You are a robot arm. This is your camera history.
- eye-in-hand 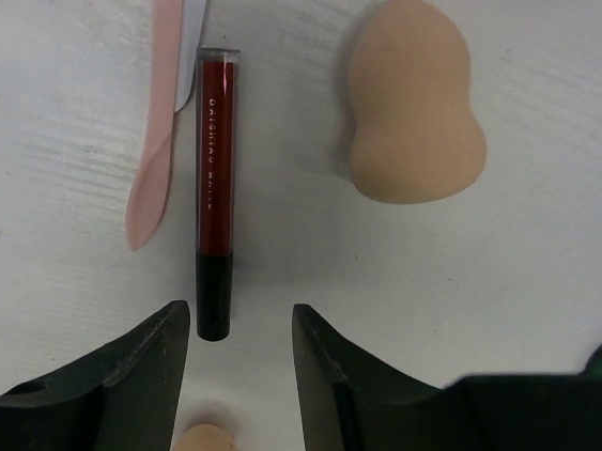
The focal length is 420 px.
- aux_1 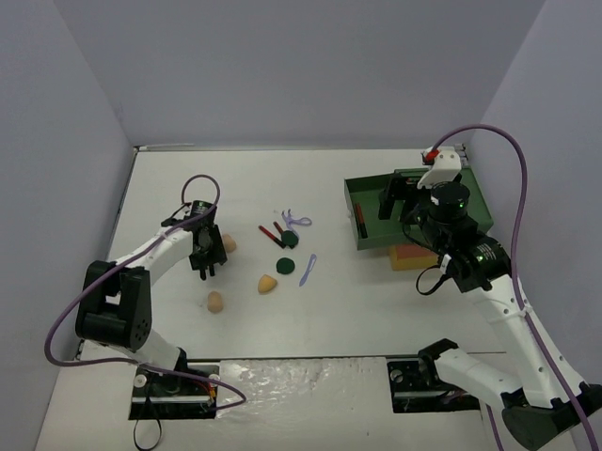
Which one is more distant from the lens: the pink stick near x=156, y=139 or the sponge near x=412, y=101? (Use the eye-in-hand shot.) The pink stick is more distant.
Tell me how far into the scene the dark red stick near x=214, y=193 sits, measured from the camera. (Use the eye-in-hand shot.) Its depth is about 13.7 centimetres.
